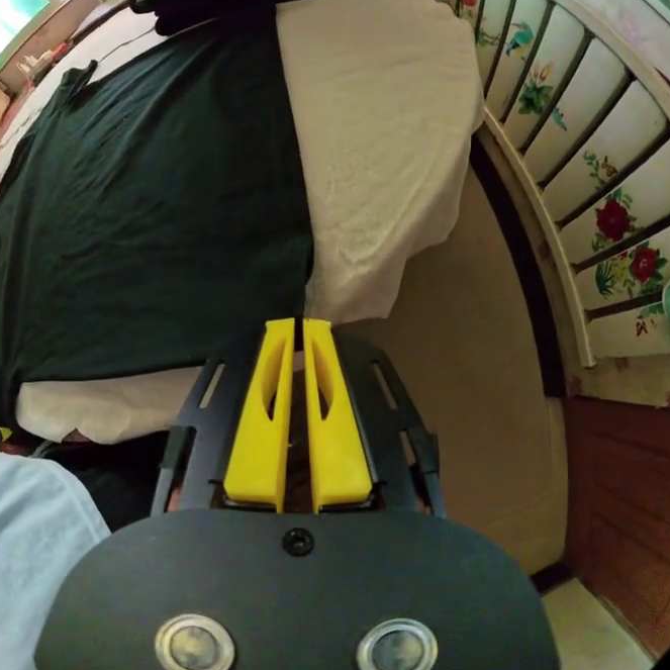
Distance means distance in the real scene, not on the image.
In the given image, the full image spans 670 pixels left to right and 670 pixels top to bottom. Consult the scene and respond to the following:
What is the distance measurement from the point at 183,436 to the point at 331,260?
16.6 centimetres

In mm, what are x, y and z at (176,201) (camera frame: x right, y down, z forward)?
(-145, -125, 218)

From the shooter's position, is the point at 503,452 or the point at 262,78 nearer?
the point at 262,78

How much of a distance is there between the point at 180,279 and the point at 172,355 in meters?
0.065

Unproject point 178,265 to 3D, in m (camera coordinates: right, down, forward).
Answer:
(-0.134, -0.061, 0.215)

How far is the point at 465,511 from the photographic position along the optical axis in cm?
85.3

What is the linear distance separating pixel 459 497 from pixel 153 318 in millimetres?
1060

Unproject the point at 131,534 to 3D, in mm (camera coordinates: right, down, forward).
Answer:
(-39, 41, 39)

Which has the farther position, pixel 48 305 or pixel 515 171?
pixel 515 171

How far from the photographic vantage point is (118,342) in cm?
21.6

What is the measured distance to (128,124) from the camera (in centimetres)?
23.7

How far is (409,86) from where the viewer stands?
21.7cm

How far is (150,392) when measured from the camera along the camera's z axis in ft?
0.699

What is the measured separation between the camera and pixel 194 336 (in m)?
0.209

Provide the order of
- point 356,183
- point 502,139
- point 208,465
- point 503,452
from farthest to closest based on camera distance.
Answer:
1. point 503,452
2. point 502,139
3. point 356,183
4. point 208,465

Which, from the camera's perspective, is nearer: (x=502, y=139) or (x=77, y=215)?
(x=77, y=215)

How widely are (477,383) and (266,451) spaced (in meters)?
0.964

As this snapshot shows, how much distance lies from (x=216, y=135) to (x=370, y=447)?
298mm

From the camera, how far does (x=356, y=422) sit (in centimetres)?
7.9

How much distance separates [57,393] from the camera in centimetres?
22.0

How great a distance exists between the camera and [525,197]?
0.701 m

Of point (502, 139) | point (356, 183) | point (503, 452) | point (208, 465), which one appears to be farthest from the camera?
point (503, 452)

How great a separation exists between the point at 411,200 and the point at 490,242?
89.9 centimetres
